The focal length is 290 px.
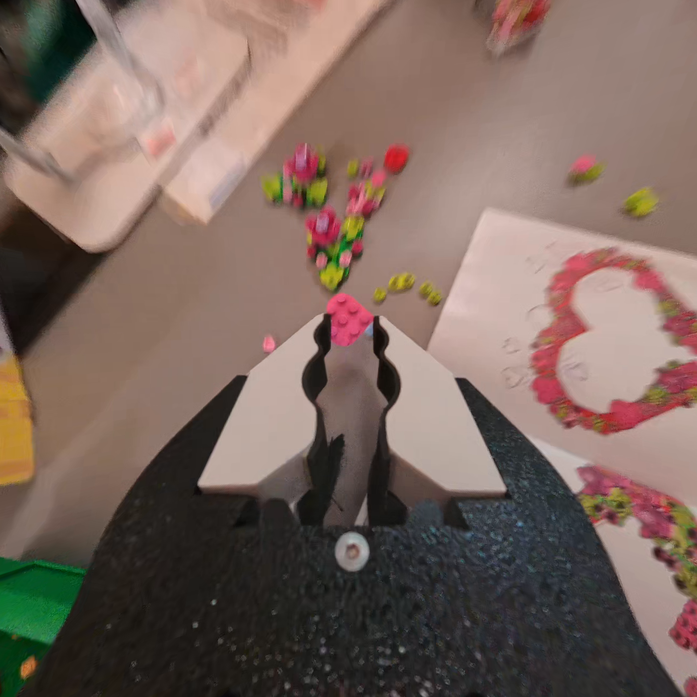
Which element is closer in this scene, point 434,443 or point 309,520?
point 434,443

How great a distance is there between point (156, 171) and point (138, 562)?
29.6cm

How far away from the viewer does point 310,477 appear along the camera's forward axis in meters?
0.073

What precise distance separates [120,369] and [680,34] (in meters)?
0.438

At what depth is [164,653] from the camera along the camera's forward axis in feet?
0.129

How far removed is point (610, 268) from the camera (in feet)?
0.541

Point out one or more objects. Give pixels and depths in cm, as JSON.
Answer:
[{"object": "pink heart plate", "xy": [341, 315], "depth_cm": 15.0}, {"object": "green bin", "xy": [29, 604], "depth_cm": 13.6}]

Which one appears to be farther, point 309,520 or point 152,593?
point 309,520

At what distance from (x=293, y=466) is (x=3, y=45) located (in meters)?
3.143

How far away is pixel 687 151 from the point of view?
17.1 centimetres

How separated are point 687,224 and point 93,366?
0.395m

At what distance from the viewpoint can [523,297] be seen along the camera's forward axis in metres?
0.168

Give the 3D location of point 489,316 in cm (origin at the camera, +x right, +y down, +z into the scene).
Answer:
(8.1, -1.9, 16.7)

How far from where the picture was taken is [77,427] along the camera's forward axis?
0.213m

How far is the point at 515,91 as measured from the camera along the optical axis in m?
0.200

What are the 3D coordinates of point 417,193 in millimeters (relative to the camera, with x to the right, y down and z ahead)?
(47, -106, 199)

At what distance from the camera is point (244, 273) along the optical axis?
0.700 feet

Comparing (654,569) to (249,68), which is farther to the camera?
(249,68)
